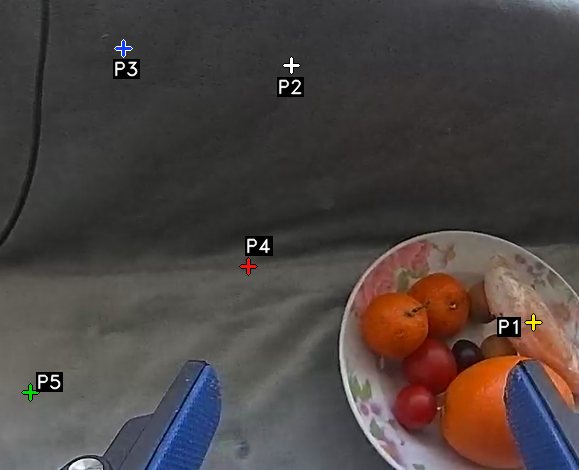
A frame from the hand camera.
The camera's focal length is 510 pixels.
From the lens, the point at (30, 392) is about 26.7 cm away.
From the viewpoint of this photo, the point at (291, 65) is 24.4 cm away.
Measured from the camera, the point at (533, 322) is 26.1 cm away.
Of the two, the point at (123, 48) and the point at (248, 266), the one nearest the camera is the point at (123, 48).
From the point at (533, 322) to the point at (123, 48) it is 26.2 cm.
